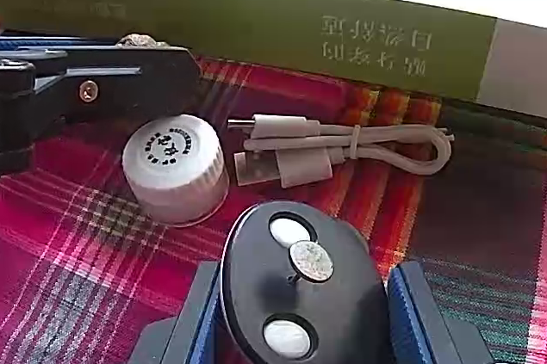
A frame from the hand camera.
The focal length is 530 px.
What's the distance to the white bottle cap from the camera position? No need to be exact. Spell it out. thirteen centimetres
